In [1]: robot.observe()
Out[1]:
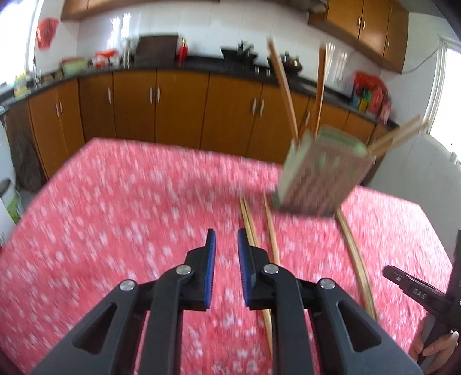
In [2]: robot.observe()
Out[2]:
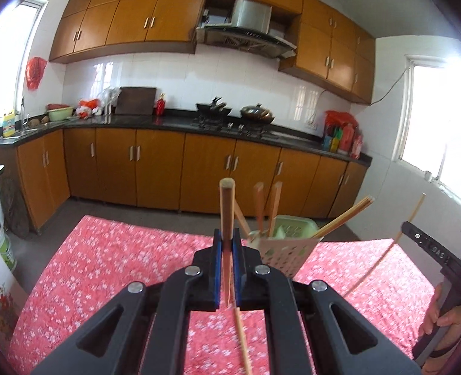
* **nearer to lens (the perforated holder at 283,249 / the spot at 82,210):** The perforated holder at 283,249
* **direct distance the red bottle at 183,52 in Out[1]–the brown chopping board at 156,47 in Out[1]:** 0.29 m
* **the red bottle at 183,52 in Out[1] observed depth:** 1.34 m
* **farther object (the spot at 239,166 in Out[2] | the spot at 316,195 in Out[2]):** The spot at 316,195 in Out[2]
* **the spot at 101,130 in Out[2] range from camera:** 1.15 m
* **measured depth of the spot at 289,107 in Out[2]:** 1.87 m
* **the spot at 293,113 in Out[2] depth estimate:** 1.90 m
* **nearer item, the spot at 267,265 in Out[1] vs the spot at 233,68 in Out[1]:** The spot at 267,265 in Out[1]
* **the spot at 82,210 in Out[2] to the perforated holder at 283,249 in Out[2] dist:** 1.72 m
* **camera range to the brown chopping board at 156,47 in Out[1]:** 1.29 m
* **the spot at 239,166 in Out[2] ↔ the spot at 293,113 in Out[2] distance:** 1.03 m
